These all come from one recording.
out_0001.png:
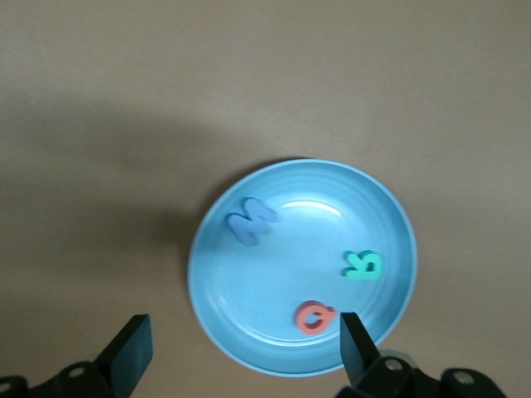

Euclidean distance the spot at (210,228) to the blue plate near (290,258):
79 mm
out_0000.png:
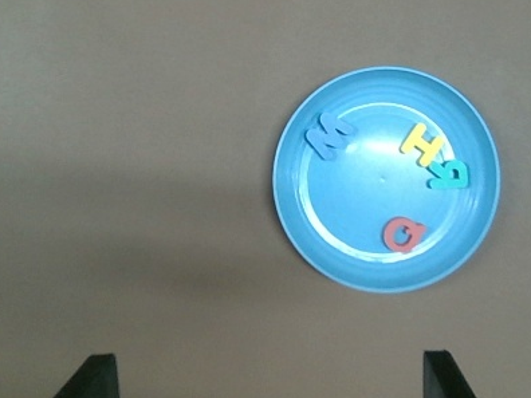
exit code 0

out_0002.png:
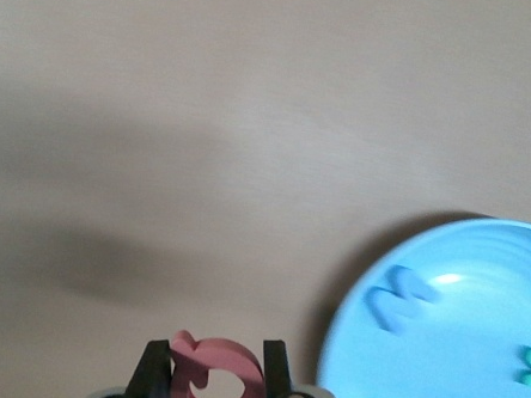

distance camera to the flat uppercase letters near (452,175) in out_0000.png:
462 mm
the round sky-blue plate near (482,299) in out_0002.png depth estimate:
300 mm
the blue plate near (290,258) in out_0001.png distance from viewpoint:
291 mm
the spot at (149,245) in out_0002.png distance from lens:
272 mm
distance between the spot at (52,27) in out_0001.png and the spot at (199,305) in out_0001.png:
243 mm
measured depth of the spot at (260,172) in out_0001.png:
250 mm
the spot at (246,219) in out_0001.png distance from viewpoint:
271 mm
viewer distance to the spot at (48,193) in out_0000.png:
500 mm
